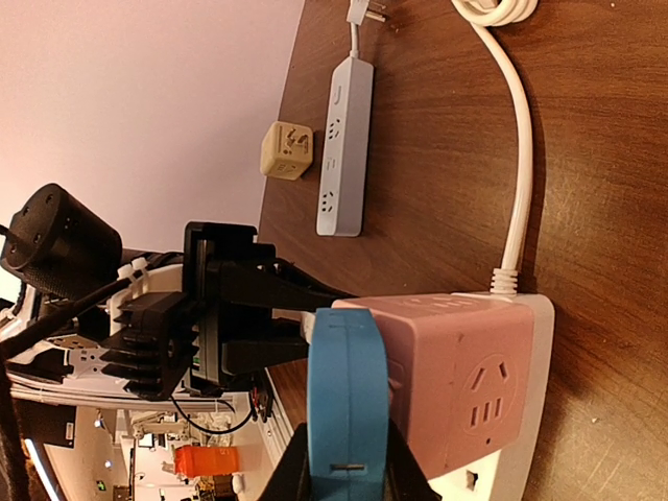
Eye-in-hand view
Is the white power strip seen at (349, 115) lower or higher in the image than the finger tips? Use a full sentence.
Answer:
In the image, the white power strip seen at (349, 115) appears higher than the finger tips.
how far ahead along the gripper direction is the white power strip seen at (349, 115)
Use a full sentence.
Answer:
For the fingertips to be even with the white power strip seen at (349, 115), the arm must advance 262 mm.
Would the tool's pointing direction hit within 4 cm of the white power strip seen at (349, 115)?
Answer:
no
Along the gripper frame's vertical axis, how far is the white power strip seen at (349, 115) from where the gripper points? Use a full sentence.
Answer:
The TCP, moving up or down in the gripper's own frame to center on the white power strip seen at (349, 115), needs to go 75 mm up.
